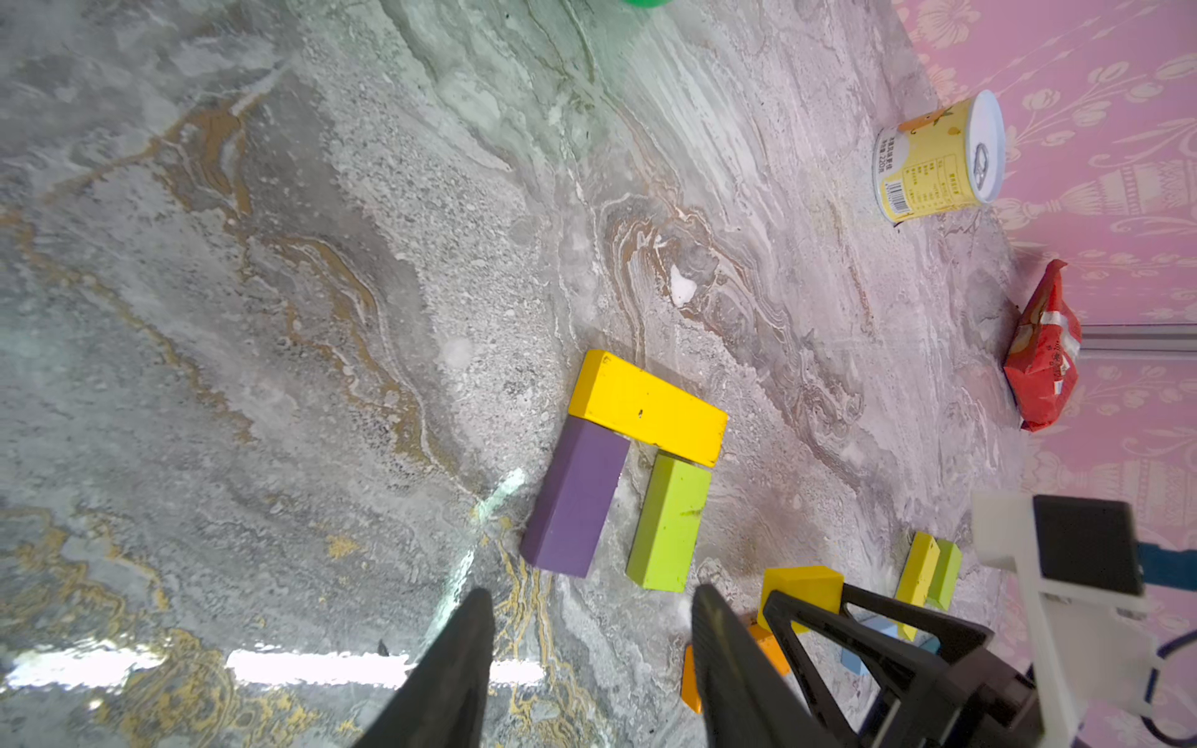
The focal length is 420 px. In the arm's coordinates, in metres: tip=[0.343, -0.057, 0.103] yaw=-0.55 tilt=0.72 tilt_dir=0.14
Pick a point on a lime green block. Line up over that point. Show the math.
Lime green block: pixel (679, 484)
Where the gripper would land: (469, 495)
Offset right in the picture ≈ 0.102 m
Offset up in the picture ≈ -0.010 m, ignoring height (the point only appears above the landing spot because of the viewpoint)
Picture right, in the arm's axes = (cos(yaw), sin(yaw)) = (cos(-0.55), sin(-0.55)) = (0.853, -0.523)
Picture up, in the arm's axes = (-sin(yaw), cos(yaw)) = (0.523, 0.853)
Move = offset right × picture right + offset up × picture up = 0.102 × (0.853, -0.523) + (-0.010) × (0.523, 0.853) = (0.082, -0.062) m
Goal = tip + move = (0.343, -0.057) + (0.082, -0.062) = (0.425, -0.119) m
Distance to move = √(0.082² + (-0.062)²) = 0.103 m
Lined up already (within 0.02 m)? 0.103 ≥ 0.02, so no
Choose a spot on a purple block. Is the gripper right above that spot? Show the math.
Purple block: pixel (580, 484)
Where the gripper would land: (469, 495)
Offset right in the picture ≈ 0.043 m
Offset up in the picture ≈ 0.001 m
Picture right, in the arm's axes = (cos(yaw), sin(yaw)) = (cos(-0.55), sin(-0.55)) = (0.853, -0.523)
Picture up, in the arm's axes = (-sin(yaw), cos(yaw)) = (0.523, 0.853)
Move = offset right × picture right + offset up × picture up = 0.043 × (0.853, -0.523) + 0.001 × (0.523, 0.853) = (0.037, -0.022) m
Goal = tip + move = (0.343, -0.057) + (0.037, -0.022) = (0.380, -0.079) m
Distance to move = √(0.037² + (-0.022)²) = 0.043 m
Lined up (within 0.02 m)? 0.043 ≥ 0.02, so no
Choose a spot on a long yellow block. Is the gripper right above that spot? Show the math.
Long yellow block: pixel (629, 401)
Where the gripper would land: (469, 495)
Offset right in the picture ≈ 0.069 m
Offset up in the picture ≈ 0.032 m
Picture right, in the arm's axes = (cos(yaw), sin(yaw)) = (cos(-0.55), sin(-0.55)) = (0.853, -0.523)
Picture up, in the arm's axes = (-sin(yaw), cos(yaw)) = (0.523, 0.853)
Move = offset right × picture right + offset up × picture up = 0.069 × (0.853, -0.523) + 0.032 × (0.523, 0.853) = (0.076, -0.009) m
Goal = tip + move = (0.343, -0.057) + (0.076, -0.009) = (0.419, -0.066) m
Distance to move = √(0.076² + (-0.009)²) = 0.077 m
Lined up (within 0.02 m)? 0.077 ≥ 0.02, so no
